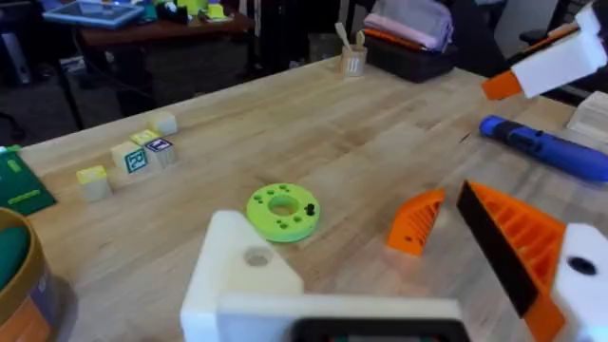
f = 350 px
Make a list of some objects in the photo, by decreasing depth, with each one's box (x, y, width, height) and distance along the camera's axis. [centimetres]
- black pouch: [365, 36, 88, 47]; 78.3 cm
- small wooden cup: [340, 45, 28, 32]; 77.2 cm
- wooden letter block: [149, 112, 30, 25]; 54.4 cm
- wooden letter block: [130, 129, 30, 17]; 49.4 cm
- wooden letter block: [144, 138, 32, 31]; 47.2 cm
- wooden letter block: [111, 142, 36, 32]; 46.6 cm
- lime green disc: [246, 183, 74, 59]; 42.8 cm
- dark green box: [0, 152, 56, 64]; 42.3 cm
- wooden letter block: [77, 165, 35, 37]; 41.4 cm
- orange plastic wedge: [388, 190, 57, 66]; 37.2 cm
- orange plastic wedge: [482, 70, 40, 30]; 32.4 cm
- brown round container: [0, 208, 57, 134]; 24.5 cm

